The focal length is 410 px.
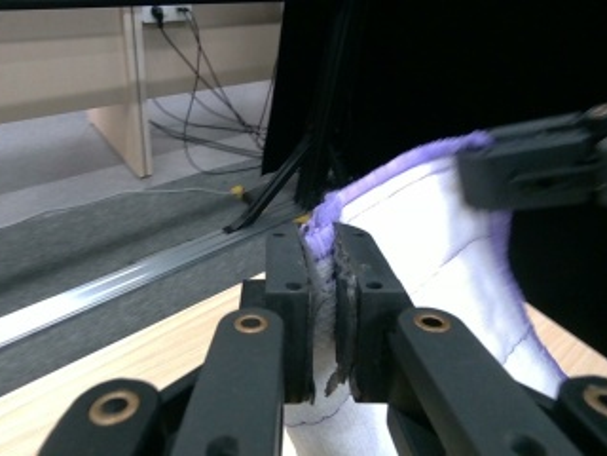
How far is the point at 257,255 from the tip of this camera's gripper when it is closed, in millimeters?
1290

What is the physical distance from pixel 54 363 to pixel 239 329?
113.6 cm

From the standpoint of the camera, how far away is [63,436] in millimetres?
50

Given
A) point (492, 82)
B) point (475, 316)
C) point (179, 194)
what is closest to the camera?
point (475, 316)

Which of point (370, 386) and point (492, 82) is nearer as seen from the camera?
point (370, 386)

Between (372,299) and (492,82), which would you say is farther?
(492,82)

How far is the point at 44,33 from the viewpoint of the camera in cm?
112.1

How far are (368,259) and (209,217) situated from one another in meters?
1.442

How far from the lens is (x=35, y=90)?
118.9 centimetres

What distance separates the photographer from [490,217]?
16.4cm

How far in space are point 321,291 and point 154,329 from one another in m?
0.342

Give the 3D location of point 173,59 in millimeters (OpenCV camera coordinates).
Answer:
(-454, -585, 1410)

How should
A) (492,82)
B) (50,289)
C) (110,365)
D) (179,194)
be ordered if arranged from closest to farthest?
(110,365) → (492,82) → (50,289) → (179,194)

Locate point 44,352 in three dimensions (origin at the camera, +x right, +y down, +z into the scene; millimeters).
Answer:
(-649, 312, 993)

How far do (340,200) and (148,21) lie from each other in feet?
4.623

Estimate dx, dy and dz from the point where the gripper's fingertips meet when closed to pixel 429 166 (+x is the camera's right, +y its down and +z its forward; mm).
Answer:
(41, -30, 36)

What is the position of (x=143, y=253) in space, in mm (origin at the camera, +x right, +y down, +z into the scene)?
(-517, 83, 1301)

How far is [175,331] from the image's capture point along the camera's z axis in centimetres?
39.5

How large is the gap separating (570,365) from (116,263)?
117.8cm

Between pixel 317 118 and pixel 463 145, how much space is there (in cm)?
123.8

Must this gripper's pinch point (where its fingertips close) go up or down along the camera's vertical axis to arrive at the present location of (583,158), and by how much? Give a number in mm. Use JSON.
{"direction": "up", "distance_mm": 30}

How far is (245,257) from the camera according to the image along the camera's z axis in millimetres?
1370

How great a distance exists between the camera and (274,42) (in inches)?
64.47

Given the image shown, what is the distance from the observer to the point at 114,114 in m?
1.572

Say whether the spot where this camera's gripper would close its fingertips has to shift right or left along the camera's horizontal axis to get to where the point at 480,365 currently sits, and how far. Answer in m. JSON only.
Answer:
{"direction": "right", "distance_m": 0.022}

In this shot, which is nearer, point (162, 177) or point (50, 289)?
point (50, 289)

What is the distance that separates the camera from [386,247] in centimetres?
13.4
